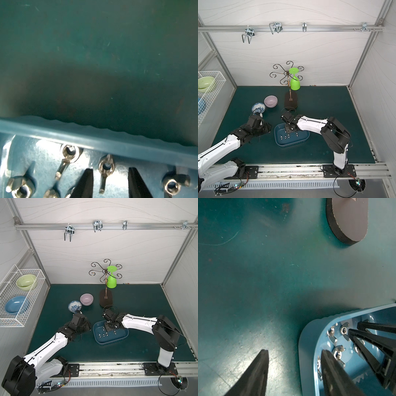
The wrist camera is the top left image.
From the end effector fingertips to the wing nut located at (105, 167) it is 0.03 metres.
